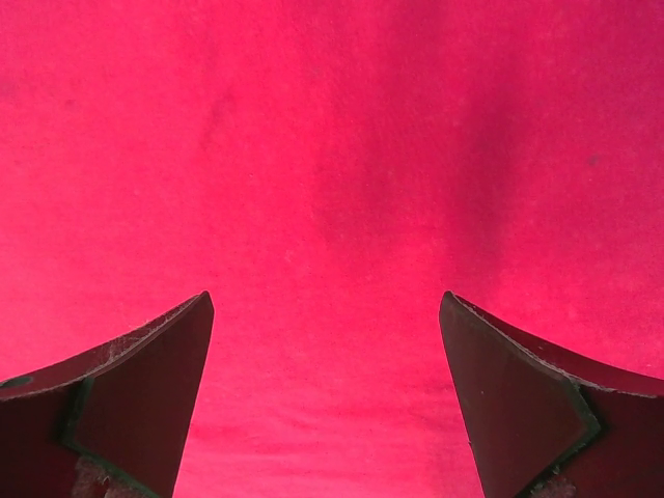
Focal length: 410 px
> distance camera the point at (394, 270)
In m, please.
Somewhere near 0.203m.
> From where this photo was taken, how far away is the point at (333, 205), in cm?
It's 19.9cm away.
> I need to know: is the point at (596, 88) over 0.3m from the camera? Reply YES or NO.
NO
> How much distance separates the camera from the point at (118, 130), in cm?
I'd say 20.9cm.
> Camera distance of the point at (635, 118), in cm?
Roughly 16.0cm from the viewpoint.
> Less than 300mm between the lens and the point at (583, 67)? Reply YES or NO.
YES
